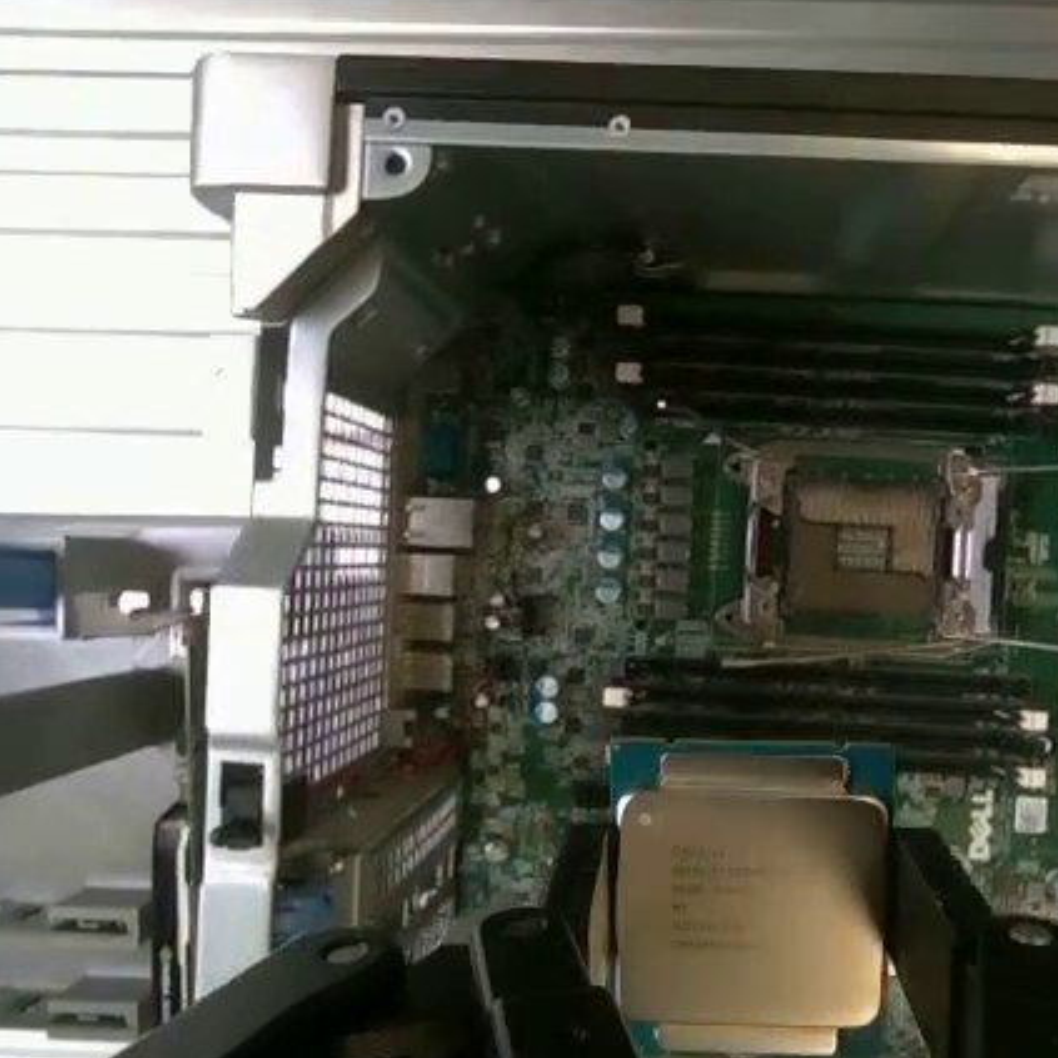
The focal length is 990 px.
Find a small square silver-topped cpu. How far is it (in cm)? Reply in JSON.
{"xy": [751, 896], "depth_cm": 13.6}
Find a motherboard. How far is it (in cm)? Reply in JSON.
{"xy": [946, 534], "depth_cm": 36.2}
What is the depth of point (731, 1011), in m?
0.135
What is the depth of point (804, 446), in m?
0.364
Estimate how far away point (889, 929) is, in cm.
13.6
